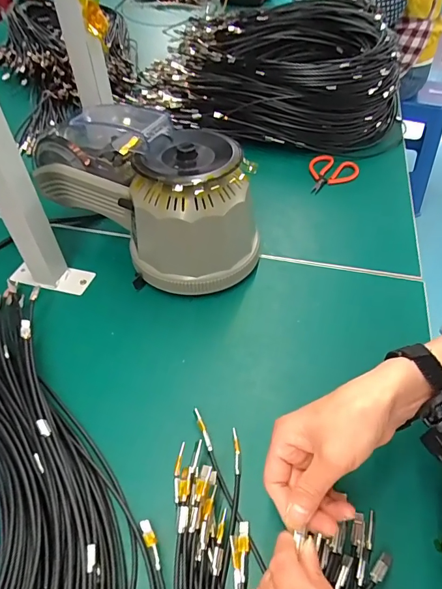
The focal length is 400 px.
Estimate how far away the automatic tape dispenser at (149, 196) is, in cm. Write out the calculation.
Edge pixels: (36, 182), (250, 184)
Real size ~ 26.3 cm
Size in the image = sqrt((250 - 36)**2 + (184 - 182)**2) = 214 px
Distance = focal length * real size / size in the image = 400 * 26.3 / 214 = 49.2 cm
